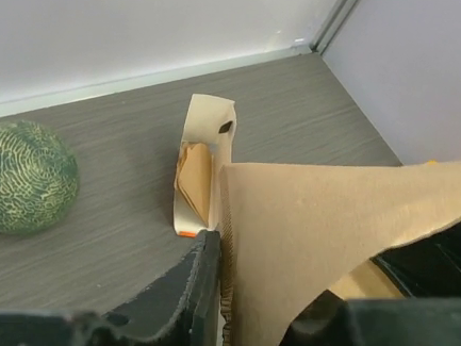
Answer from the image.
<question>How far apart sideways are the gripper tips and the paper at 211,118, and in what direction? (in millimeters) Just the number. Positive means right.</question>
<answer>-39</answer>
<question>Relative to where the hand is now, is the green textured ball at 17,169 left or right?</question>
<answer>left</answer>
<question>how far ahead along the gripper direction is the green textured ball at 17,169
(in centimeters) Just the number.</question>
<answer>19.4</answer>
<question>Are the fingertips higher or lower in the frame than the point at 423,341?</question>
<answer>higher</answer>
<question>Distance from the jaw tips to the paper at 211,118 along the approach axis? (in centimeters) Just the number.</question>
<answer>32.7</answer>
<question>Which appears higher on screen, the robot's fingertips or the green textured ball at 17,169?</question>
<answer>the green textured ball at 17,169</answer>
